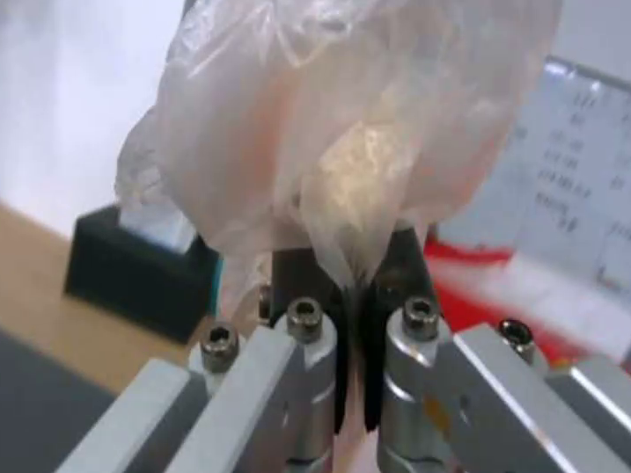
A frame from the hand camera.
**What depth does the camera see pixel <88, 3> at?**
Approx. 77.0 cm.

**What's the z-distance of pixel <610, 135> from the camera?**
Approx. 260.1 cm.

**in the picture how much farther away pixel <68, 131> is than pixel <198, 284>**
Approx. 12.6 cm.

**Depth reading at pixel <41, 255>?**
Approx. 72.5 cm.

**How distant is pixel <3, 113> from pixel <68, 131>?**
Approx. 15.1 cm.

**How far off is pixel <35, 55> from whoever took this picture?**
Approx. 79.7 cm.

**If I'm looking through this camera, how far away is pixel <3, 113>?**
Approx. 81.8 cm.

